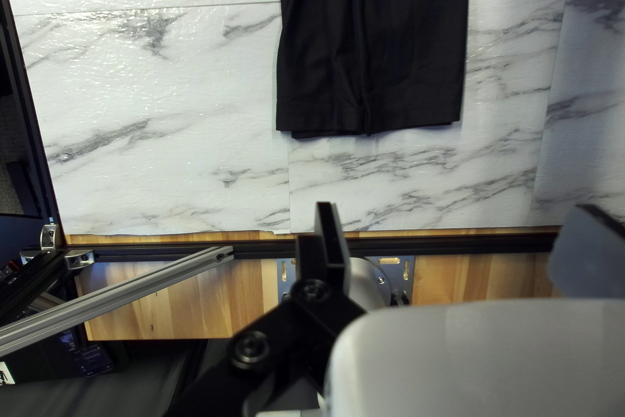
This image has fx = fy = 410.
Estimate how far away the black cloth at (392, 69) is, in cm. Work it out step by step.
Actual span ≈ 21.0 cm
Opposite edges: (277, 69), (464, 69)
Apparent span = 464 − 277 = 187 px
Distance = focal length × actual span ÷ apparent span = 410 × 21.0 ÷ 187 = 46.0 cm
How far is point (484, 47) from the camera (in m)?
0.46
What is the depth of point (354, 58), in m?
0.45
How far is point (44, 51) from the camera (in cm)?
47.5
